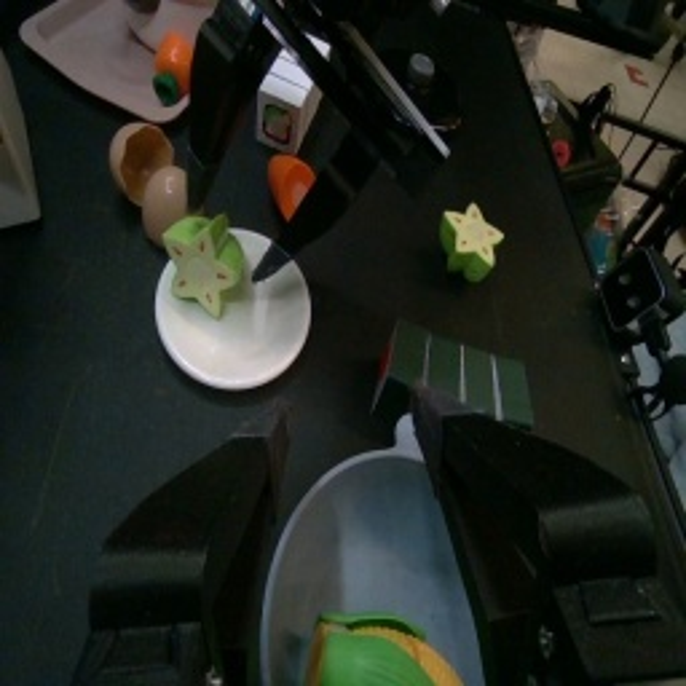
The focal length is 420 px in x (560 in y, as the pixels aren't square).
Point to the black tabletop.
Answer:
(534,322)

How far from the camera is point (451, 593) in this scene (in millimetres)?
215

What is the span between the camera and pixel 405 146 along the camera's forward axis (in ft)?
0.637

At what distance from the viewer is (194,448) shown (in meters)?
0.272
